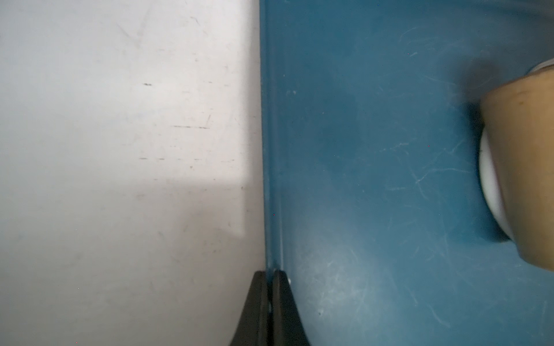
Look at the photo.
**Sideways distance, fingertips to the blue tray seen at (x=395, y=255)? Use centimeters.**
Relative to the jaws, the side-to-side position of the blue tray seen at (x=395, y=255) is 6.5 centimeters right.

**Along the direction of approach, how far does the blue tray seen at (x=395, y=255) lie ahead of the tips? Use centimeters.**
Measured along the approach axis, the fingertips are short of the blue tray seen at (x=395, y=255) by 1.0 centimeters.

